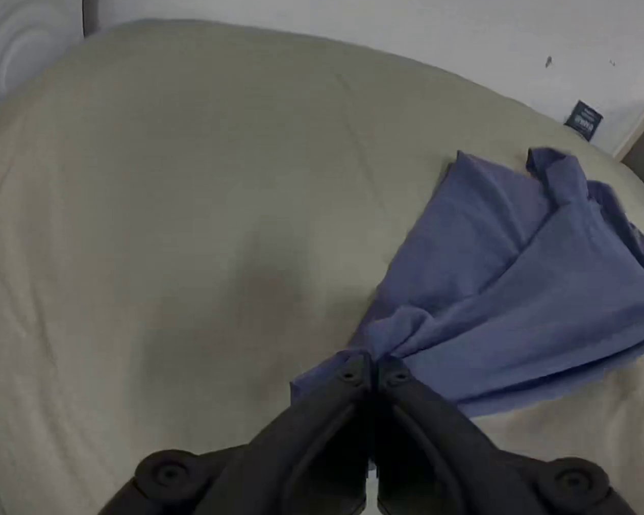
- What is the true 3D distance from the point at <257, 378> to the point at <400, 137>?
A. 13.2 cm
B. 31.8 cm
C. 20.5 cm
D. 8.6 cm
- B
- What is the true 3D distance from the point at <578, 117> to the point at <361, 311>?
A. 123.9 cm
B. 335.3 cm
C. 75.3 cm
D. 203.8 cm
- A
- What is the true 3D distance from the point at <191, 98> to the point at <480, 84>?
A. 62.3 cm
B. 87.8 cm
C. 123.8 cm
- B
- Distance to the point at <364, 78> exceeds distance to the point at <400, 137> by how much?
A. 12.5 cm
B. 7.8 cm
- A
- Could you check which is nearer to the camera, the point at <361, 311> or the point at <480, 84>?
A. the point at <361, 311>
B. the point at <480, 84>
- A
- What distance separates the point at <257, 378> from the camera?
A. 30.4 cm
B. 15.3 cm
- B
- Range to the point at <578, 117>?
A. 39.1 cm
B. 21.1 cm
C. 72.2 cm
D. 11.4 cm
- C
